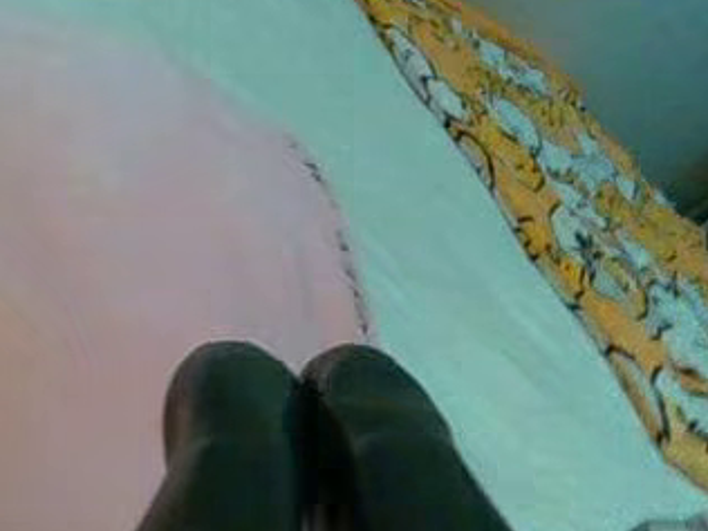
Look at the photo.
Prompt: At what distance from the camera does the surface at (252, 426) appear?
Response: Depth: 3.2 inches.

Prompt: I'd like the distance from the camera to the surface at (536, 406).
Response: Roughly 28.0 inches from the viewpoint.

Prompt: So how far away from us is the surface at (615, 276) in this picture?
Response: I'd estimate 41.4 inches.

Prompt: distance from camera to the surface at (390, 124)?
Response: That's 36.2 inches.

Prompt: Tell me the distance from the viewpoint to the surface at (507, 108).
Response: About 49.5 inches from the camera.

